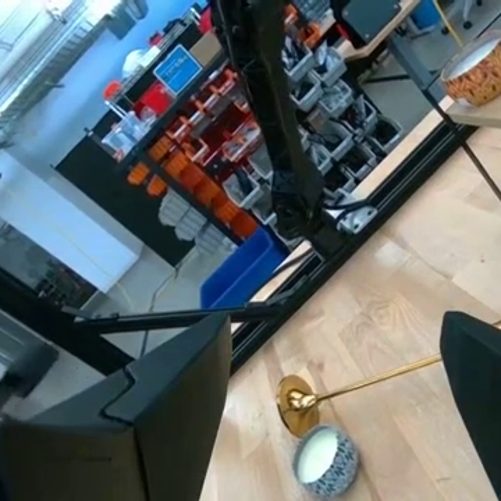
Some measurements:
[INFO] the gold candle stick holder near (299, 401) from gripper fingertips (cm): 39
